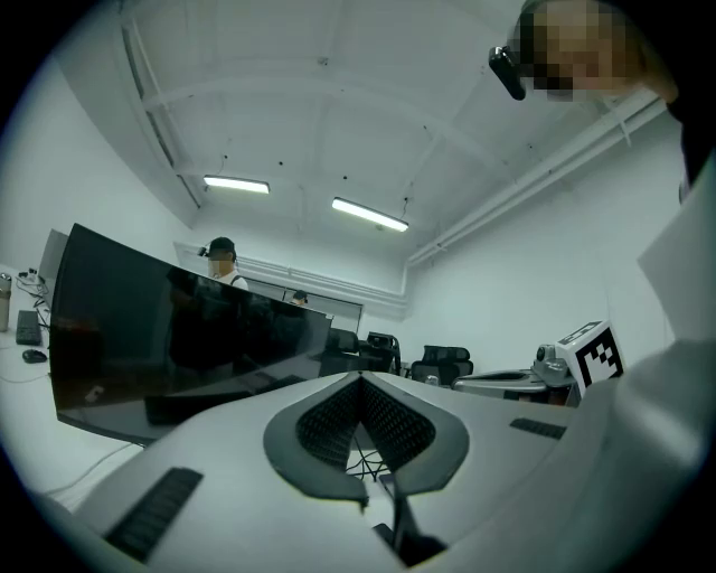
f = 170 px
the depth at pixel (440, 329)?
Options: 4.27m | 2.69m | 10.78m | 6.79m
2.69m

Not the pixel distance, the real one: how far is pixel (440, 329) from pixel (361, 299)?
Options: 1.76m | 10.01m | 3.14m | 5.61m
1.76m

Tell me the distance from the viewpoint to pixel (439, 298).
Options: 11.83m | 23.80m | 5.89m | 2.93m
2.93m

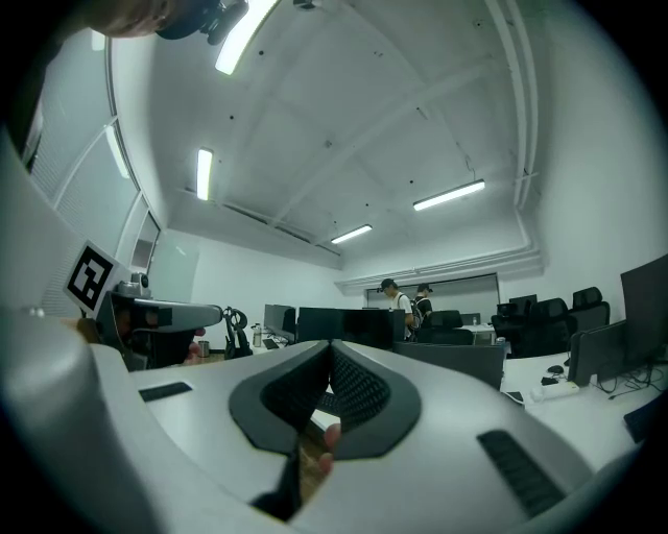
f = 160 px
the depth at pixel (374, 276)?
Options: 8.21m | 4.10m
4.10m

Not the pixel distance, the real one: how far is pixel (267, 212) from pixel (472, 229)?
Options: 4.94m | 8.72m
4.94m

Tell me the distance from the viewpoint to pixel (373, 264).
Options: 2.84m | 1.03m | 1.71m | 4.72m
4.72m

